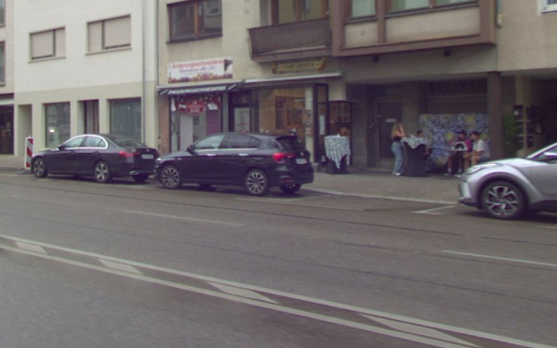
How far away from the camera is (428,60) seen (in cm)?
1846

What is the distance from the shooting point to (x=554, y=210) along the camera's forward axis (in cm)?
1164

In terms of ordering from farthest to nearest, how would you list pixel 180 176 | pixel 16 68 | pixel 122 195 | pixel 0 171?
1. pixel 16 68
2. pixel 0 171
3. pixel 180 176
4. pixel 122 195

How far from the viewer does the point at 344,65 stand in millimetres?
19757

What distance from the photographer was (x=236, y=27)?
71.3 ft

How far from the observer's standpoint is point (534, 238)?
1186cm

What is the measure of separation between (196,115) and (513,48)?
10.5 metres

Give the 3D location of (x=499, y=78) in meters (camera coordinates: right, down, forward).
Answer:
(5.63, -2.46, 17.68)

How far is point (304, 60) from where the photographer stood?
805 inches

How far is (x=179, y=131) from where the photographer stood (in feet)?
78.4

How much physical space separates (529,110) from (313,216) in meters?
9.93

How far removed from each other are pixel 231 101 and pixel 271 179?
824 cm

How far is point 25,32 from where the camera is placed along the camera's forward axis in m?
27.8

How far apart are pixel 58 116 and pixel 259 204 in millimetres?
16301

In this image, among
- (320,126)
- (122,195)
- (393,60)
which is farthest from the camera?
(320,126)

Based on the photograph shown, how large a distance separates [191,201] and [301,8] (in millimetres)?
14278

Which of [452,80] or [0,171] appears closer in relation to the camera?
[452,80]

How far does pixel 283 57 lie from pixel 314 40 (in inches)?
46.7

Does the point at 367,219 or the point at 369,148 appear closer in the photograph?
the point at 367,219

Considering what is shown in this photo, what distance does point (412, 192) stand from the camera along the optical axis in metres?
16.7

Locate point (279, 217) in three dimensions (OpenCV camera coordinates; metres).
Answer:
(-0.02, 0.74, 11.48)

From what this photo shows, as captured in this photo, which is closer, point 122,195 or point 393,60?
point 122,195

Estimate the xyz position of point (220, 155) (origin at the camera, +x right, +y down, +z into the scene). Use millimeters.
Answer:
(-1445, -420, 15738)
